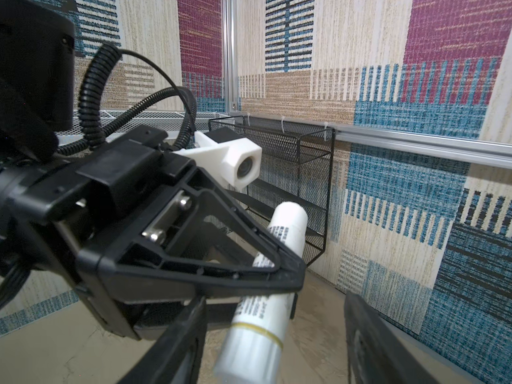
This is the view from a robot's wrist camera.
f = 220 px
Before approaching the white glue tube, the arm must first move 1.0 centimetres left and 0.6 centimetres down.
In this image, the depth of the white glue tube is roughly 8.3 centimetres.
